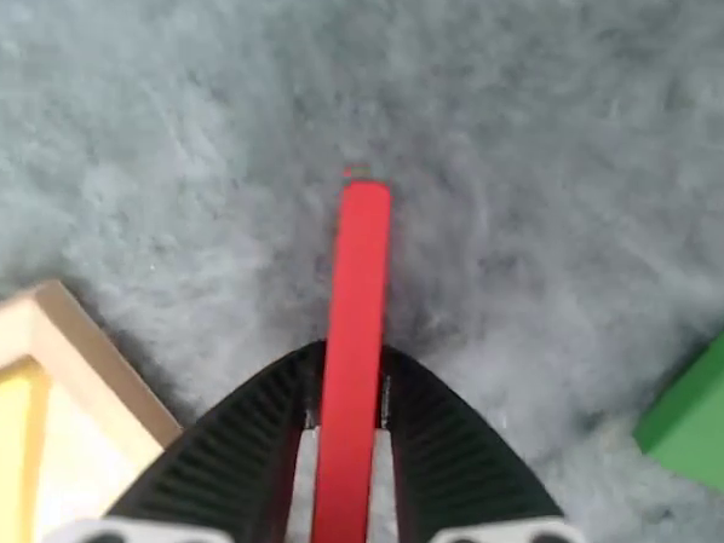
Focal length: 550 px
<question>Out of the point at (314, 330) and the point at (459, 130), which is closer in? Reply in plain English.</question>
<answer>The point at (459, 130) is closest.</answer>
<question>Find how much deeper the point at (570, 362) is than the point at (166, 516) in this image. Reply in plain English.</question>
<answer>It's 4.3 centimetres deeper.</answer>
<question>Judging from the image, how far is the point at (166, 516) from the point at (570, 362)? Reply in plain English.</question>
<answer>8.8 centimetres or so.</answer>
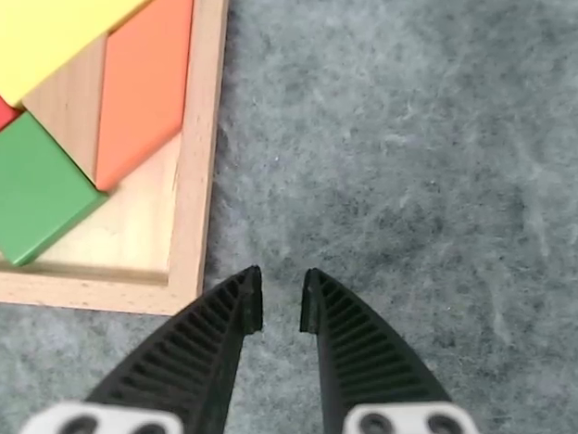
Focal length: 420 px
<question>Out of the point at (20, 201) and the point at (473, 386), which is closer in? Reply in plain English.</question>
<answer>The point at (20, 201) is closest.</answer>
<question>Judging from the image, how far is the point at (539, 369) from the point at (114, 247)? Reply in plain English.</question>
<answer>16.0 centimetres or so.</answer>
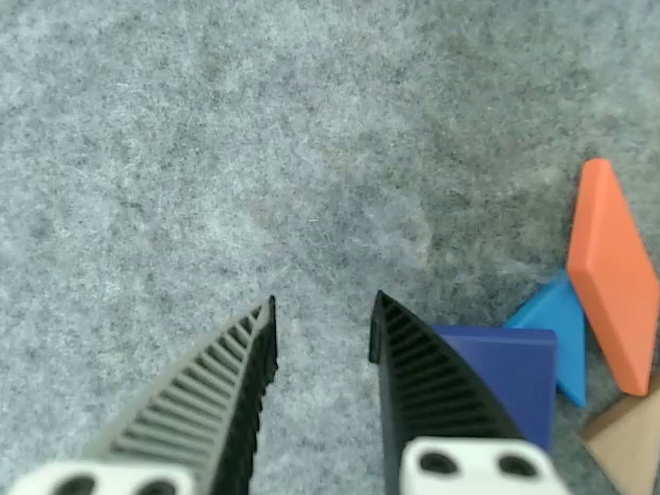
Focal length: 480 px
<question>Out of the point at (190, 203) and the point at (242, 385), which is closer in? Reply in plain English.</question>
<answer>The point at (242, 385) is closest.</answer>
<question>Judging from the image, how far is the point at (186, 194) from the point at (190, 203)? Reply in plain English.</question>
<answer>0.3 centimetres or so.</answer>
